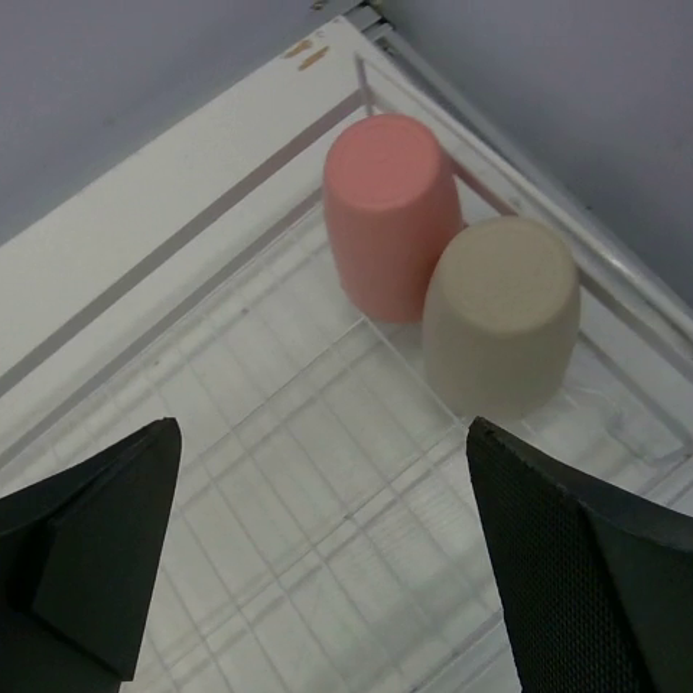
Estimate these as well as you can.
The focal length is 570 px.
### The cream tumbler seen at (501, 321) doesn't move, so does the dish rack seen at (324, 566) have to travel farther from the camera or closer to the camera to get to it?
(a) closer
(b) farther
a

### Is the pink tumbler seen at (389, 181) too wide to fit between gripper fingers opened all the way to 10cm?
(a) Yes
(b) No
b

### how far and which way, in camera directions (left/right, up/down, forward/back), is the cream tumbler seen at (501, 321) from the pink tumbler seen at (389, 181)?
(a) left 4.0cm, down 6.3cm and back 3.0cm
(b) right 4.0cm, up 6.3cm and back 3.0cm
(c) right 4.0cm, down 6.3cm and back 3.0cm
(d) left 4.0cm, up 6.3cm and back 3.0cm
c

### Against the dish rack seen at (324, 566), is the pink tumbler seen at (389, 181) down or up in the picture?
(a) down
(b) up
b

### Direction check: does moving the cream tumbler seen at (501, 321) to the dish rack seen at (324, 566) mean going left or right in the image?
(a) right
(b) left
b

